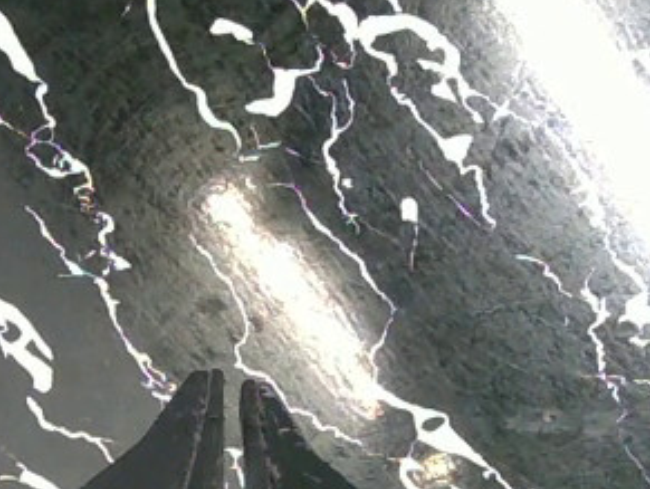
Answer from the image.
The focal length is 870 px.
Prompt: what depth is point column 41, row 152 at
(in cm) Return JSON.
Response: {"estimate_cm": 24.3}

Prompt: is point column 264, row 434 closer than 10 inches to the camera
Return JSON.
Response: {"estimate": true}

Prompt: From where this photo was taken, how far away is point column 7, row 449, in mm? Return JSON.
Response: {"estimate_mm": 269}

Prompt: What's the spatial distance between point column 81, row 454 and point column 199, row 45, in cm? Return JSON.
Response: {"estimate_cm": 13.2}

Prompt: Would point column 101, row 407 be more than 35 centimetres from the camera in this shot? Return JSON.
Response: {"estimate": false}

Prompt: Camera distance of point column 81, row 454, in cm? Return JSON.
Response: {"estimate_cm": 26.8}

